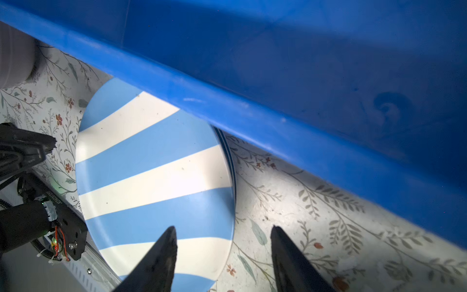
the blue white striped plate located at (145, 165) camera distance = 158 millimetres
